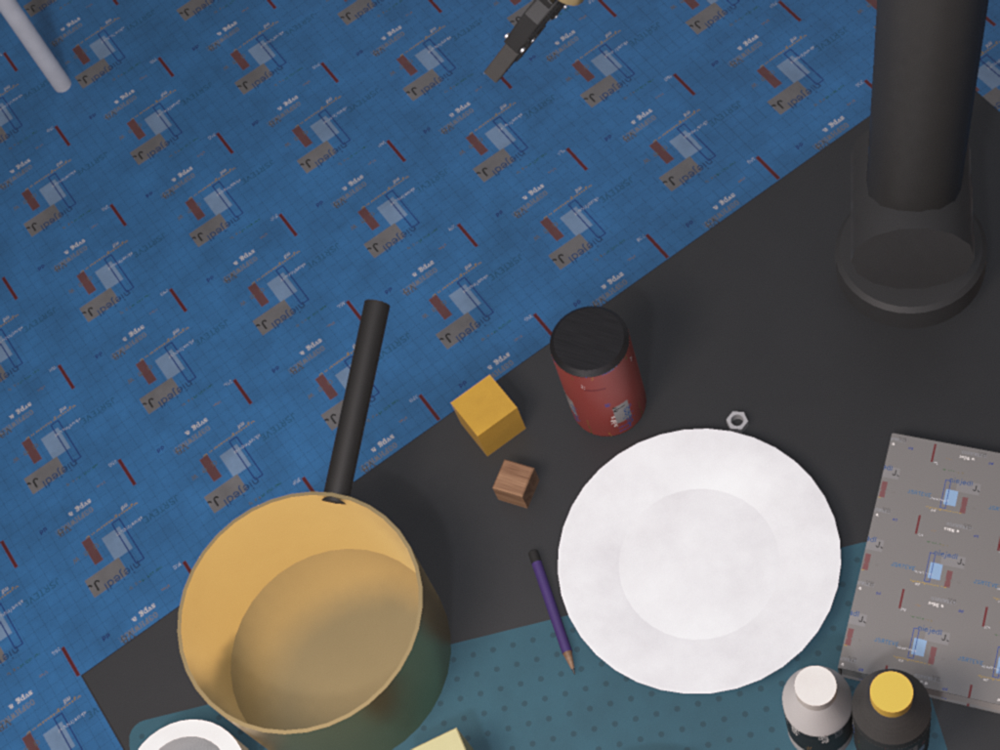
[request] Report the depth value at the spot at pixel (225, 214).
[reply] 2.50m
[request] What is the true 3D distance from the pen at (552, 607) to the bottle at (818, 709)?
[reply] 0.26m
[request] Quick one: depth of the bottle at (818, 709)?
[reply] 1.27m
[request] The spot at pixel (472, 145) farther than the spot at pixel (457, 427) by?
[reply] 0.93m
